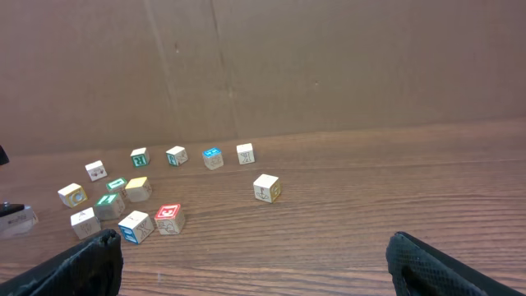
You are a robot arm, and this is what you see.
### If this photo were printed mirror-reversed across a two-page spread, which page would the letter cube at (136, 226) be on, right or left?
right

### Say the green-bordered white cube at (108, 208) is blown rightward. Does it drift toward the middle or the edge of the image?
the middle

